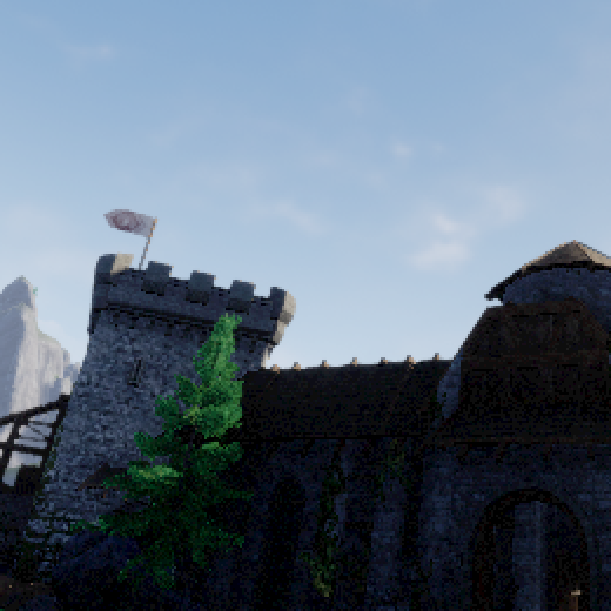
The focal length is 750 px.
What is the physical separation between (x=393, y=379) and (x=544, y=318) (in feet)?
26.0

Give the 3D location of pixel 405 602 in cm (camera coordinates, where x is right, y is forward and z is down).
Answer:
(332, 2440, 874)

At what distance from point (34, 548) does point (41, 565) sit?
87cm

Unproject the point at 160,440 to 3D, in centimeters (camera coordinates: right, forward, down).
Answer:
(-428, 2745, 419)

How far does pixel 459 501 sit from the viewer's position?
21.7 m

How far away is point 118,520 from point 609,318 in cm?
1704

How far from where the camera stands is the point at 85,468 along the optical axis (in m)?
45.4

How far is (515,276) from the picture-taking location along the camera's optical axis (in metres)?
27.2

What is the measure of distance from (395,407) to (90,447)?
76.7 ft

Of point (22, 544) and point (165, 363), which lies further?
point (165, 363)

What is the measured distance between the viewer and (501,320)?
22966 millimetres

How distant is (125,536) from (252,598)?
5365 mm

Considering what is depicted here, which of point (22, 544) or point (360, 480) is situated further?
point (22, 544)

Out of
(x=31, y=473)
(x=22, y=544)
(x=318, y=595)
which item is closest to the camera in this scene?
(x=318, y=595)

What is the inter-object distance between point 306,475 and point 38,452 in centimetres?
2511

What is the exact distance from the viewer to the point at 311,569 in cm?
2639

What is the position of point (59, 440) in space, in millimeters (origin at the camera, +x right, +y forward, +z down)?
(-12155, 45603, 6673)

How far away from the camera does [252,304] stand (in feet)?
163

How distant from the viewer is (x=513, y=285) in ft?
90.4

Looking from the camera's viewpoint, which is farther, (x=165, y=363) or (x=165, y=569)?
(x=165, y=363)

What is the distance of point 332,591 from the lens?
2578 cm

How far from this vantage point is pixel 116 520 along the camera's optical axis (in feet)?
88.2

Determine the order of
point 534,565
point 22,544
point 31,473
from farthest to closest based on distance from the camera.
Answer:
point 31,473, point 22,544, point 534,565
